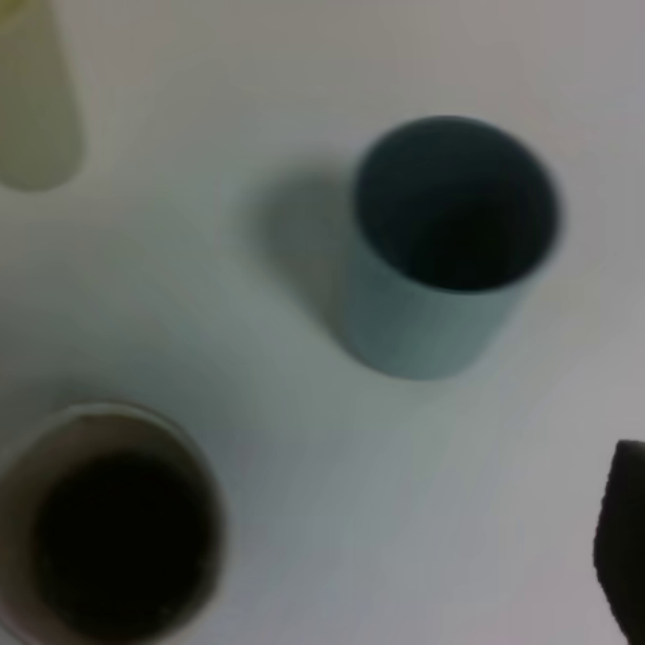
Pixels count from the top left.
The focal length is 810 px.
the cup near 457,218 width, estimated: 61 millimetres
distance from camera to the cup near 457,218: 312 millimetres
